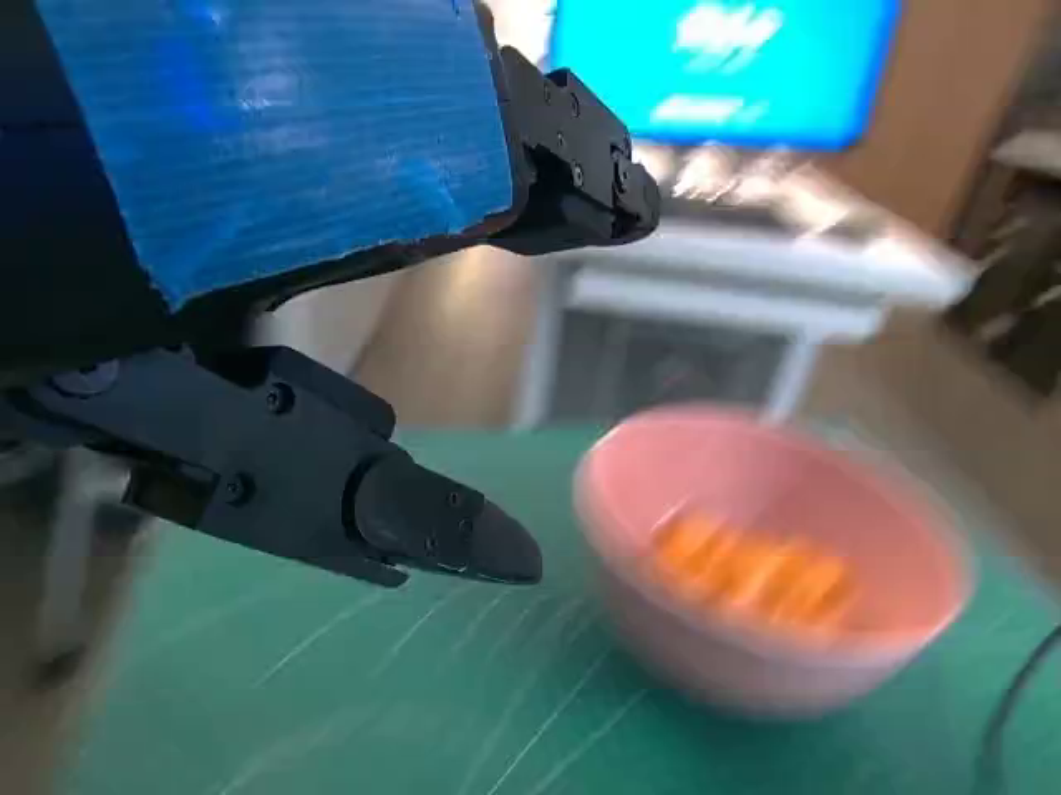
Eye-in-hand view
the pink bowl camera distance: 43 cm
width of the pink bowl: 17 cm
